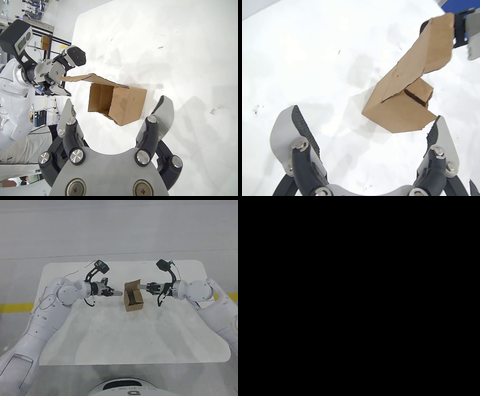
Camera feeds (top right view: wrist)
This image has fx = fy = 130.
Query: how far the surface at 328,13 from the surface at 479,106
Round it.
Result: The surface at 479,106 lies at a distance from the surface at 328,13 of about 20 inches.
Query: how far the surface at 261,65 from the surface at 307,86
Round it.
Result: The surface at 307,86 lies at a distance from the surface at 261,65 of about 3 inches.
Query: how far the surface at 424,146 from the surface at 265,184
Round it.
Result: The surface at 265,184 lies at a distance from the surface at 424,146 of about 12 inches.
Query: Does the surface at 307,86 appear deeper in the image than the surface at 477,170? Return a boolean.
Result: False
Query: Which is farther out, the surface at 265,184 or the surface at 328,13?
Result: Ranking the surface at 265,184 and the surface at 328,13 by depth, the farther comes out as the surface at 328,13.
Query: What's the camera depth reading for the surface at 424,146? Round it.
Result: The estimated depth of the surface at 424,146 from the camera is 11 inches.
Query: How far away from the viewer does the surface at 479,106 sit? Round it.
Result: The distance between the lens and the surface at 479,106 is 15 inches.
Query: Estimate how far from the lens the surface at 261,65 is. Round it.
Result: The depth at the surface at 261,65 is 9 inches.
